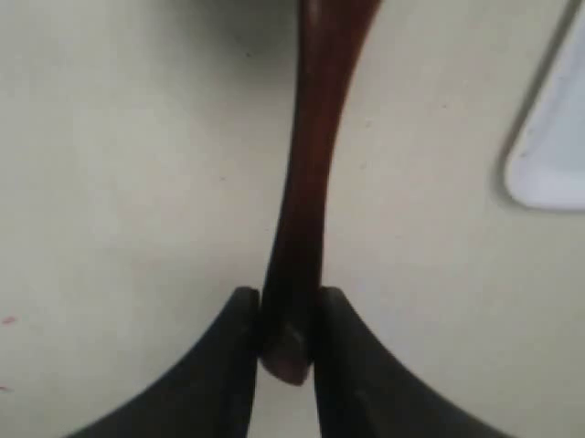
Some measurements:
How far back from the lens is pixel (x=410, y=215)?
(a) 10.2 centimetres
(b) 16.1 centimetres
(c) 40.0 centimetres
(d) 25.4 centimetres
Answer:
d
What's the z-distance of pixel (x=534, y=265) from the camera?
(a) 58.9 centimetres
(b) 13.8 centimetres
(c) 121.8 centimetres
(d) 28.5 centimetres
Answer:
d
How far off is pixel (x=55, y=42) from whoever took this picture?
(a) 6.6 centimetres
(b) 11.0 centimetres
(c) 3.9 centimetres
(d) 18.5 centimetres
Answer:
d
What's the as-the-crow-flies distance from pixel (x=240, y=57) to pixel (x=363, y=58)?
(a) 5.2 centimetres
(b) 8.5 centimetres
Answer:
a
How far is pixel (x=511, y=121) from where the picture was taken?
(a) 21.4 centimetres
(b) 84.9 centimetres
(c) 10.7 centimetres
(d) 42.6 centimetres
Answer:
a
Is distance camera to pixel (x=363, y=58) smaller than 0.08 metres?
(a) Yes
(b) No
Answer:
b
